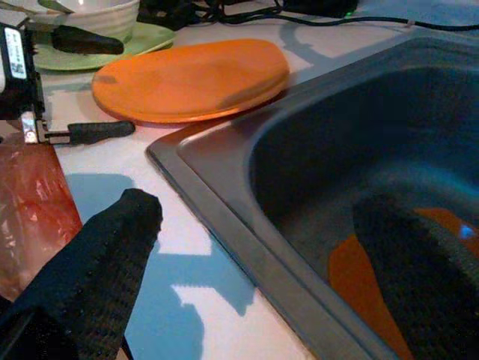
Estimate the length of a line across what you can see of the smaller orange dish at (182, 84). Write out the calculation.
True size ≈ 22.2 cm
Opposite edges: (95, 97), (288, 69)
Size in pixels = √((288 − 95)² + (97 − 69)²) = 195 px
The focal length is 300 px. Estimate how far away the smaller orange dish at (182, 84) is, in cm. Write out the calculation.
Distance = focal length × true size ÷ size in pixels = 300 × 22.2 ÷ 195 = 34.2 cm
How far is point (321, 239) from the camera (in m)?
0.380
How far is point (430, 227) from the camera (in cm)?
7.4
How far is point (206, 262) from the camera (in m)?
0.178
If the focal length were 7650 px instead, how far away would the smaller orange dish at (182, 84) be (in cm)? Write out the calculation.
Distance = focal length × true size ÷ size in pixels = 7650 × 22.2 ÷ 195 = 870.9 cm
